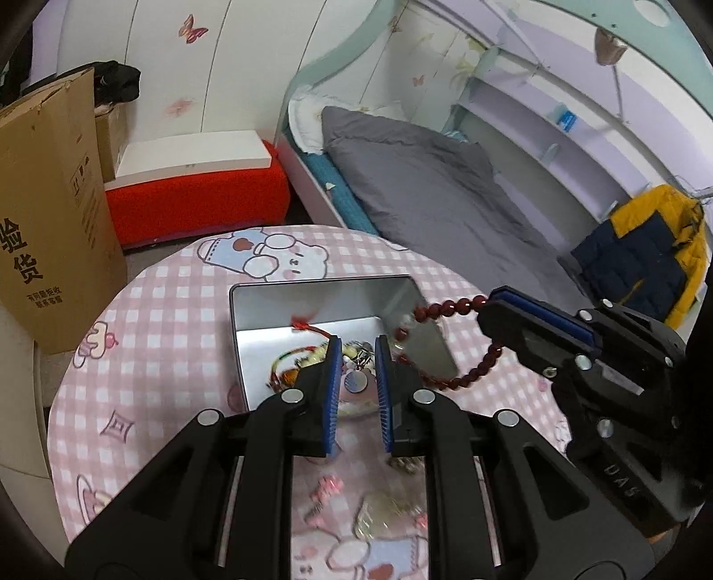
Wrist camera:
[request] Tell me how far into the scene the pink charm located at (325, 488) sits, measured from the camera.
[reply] about 0.150 m
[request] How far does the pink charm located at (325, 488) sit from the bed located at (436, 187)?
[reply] about 1.043 m
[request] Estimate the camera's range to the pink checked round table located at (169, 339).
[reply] about 0.177 m
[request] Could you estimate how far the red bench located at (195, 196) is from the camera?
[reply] about 0.856 m
